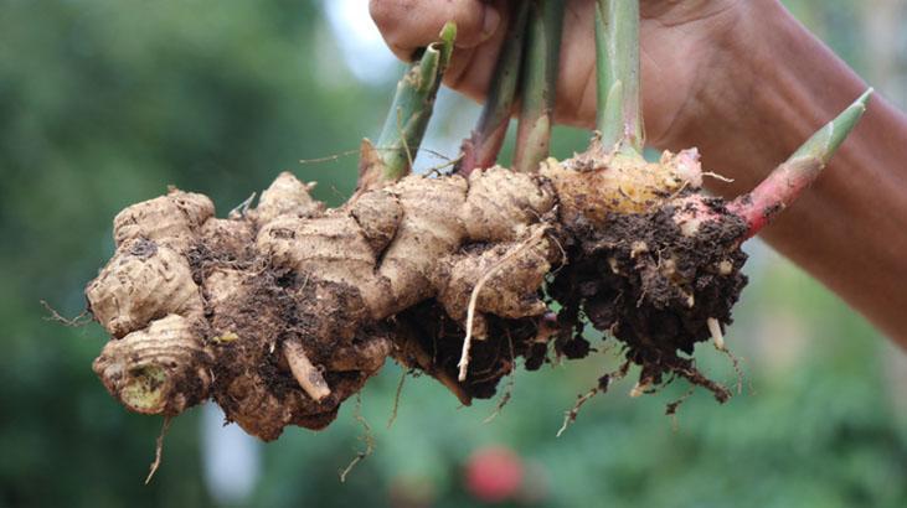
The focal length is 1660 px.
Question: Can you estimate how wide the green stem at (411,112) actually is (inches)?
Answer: 0.5 inches or so.

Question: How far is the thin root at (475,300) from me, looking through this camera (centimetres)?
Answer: About 51.6 centimetres from the camera.

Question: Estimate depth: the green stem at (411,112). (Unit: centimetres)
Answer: 57.5 centimetres or so.

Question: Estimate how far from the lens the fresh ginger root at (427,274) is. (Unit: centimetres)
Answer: About 52.8 centimetres.

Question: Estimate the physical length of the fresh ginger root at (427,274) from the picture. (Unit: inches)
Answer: Maybe 9.7 inches.

